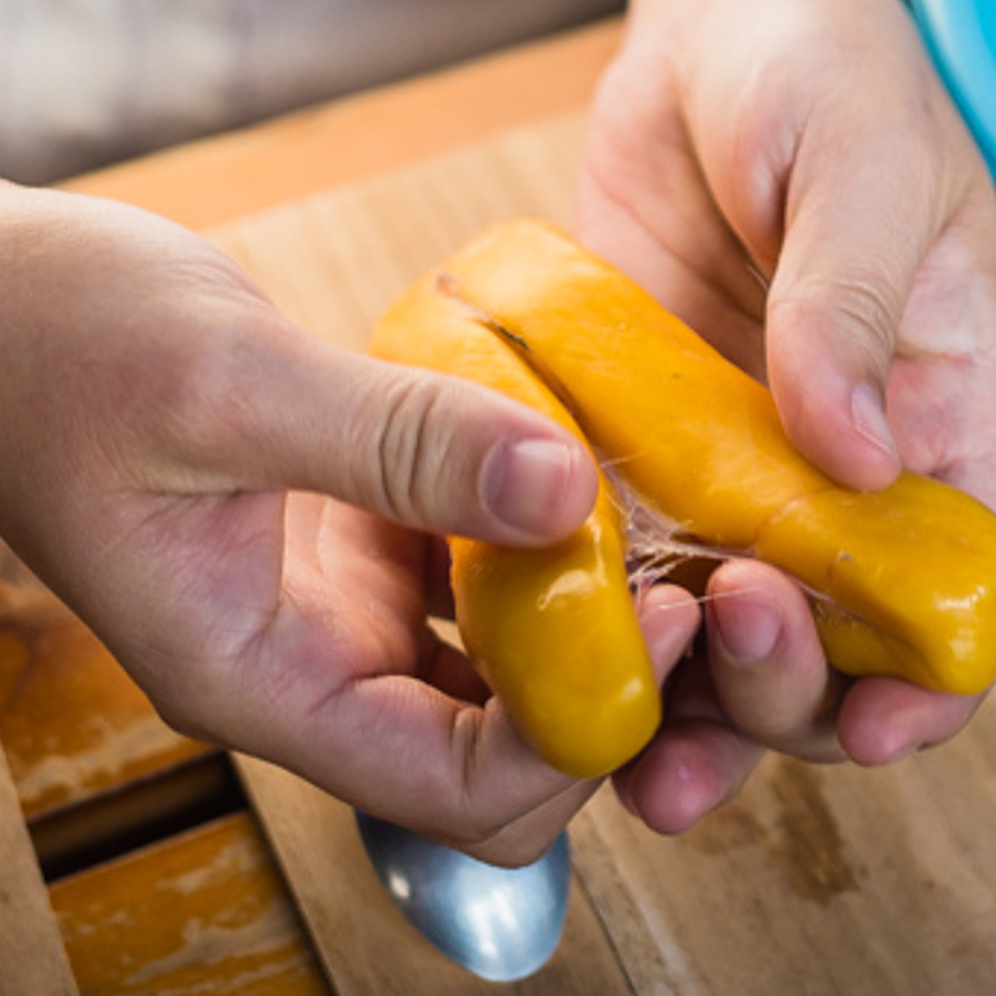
the metal spoon @ [471, 900] width - 0.036 m
the orange-yellow food piece @ [747, 468] range from camera - 0.388 m
